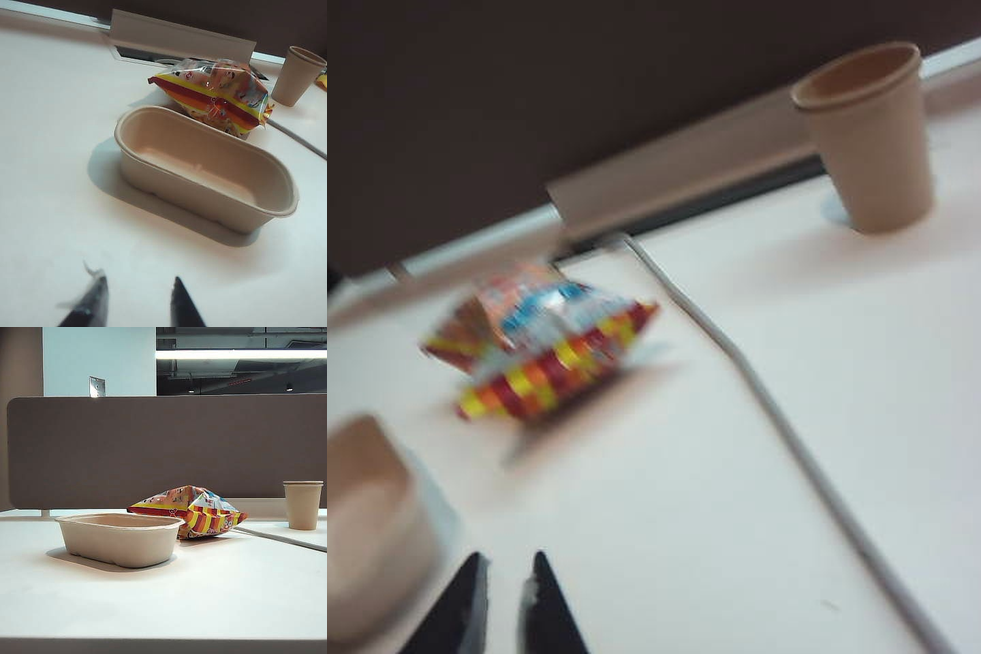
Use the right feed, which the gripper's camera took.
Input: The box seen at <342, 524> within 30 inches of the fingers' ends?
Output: Yes
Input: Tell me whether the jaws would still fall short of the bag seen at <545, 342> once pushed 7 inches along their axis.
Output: Yes
